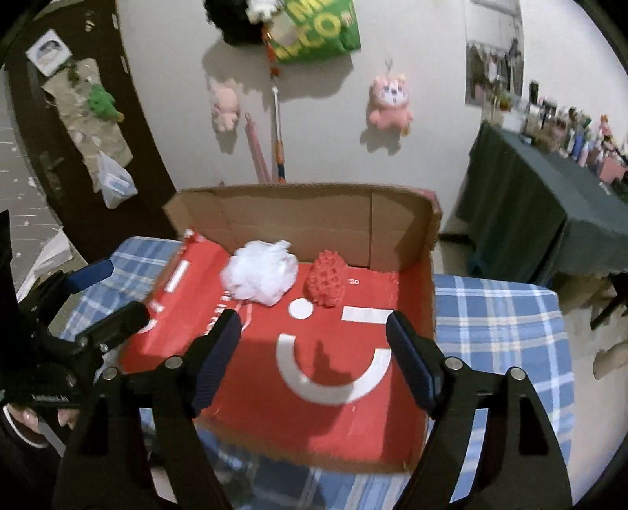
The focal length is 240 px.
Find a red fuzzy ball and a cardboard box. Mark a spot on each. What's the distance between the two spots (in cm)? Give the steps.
Red fuzzy ball: pixel (325, 284), depth ≈ 27.6 cm
Cardboard box: pixel (382, 229), depth ≈ 28.7 cm
Gap in the image plane ≈ 9.5 cm
Depth gap = 28.7 − 27.6 = 1.1 cm
Total distance = √(gap in the image plane² + depth gap²) = √(9.5² + 1.1²) = 9.6 cm
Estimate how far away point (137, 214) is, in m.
1.208
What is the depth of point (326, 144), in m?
1.078
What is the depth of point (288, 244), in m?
0.332
